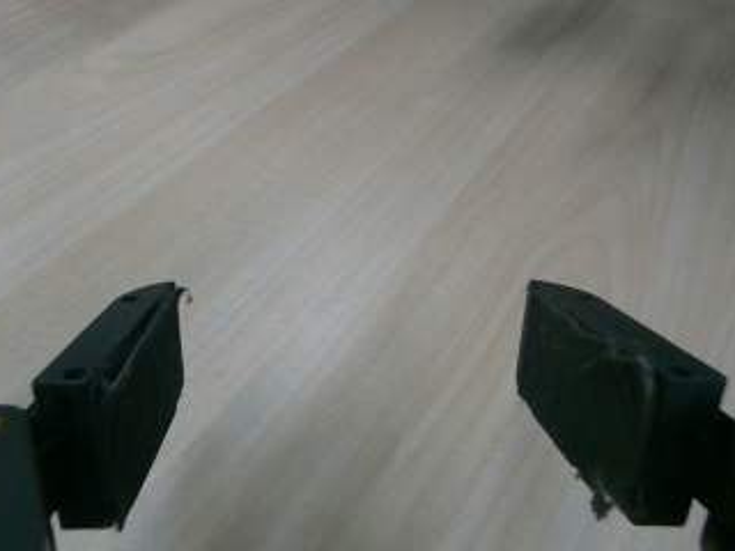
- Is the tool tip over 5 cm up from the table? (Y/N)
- N
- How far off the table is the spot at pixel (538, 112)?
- 0.0 cm
